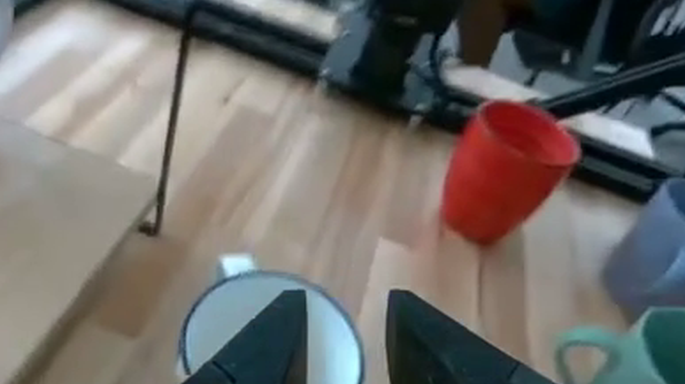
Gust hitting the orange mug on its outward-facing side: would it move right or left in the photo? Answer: Left
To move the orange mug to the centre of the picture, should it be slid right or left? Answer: Left
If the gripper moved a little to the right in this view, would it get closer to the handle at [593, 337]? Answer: Yes
